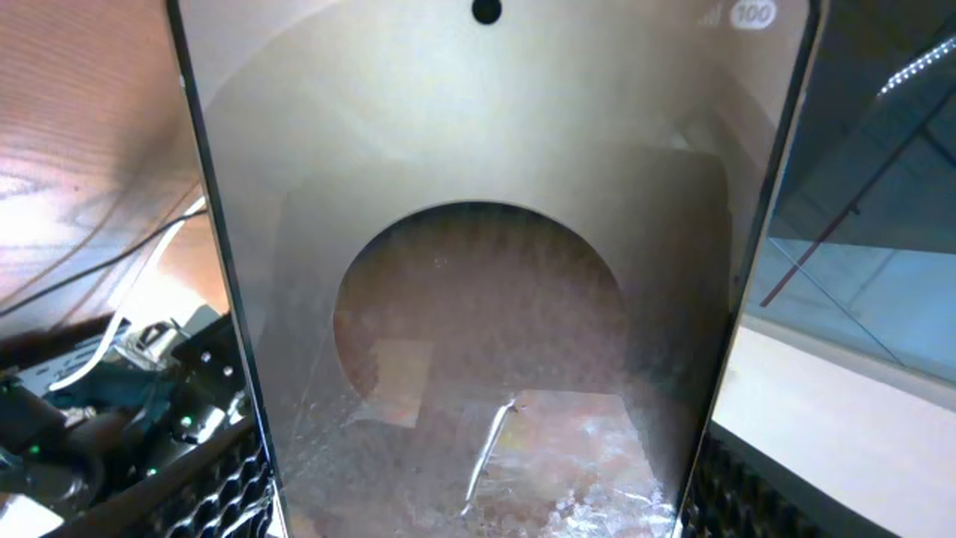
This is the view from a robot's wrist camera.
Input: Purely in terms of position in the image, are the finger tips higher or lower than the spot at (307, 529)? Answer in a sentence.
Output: The finger tips are higher in the image.
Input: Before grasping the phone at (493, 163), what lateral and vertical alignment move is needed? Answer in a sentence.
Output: You'd go 0.3 cm right and 5.6 cm up.
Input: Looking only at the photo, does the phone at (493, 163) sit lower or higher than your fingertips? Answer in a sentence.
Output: In the photo, the phone at (493, 163) appears higher than the fingertips.
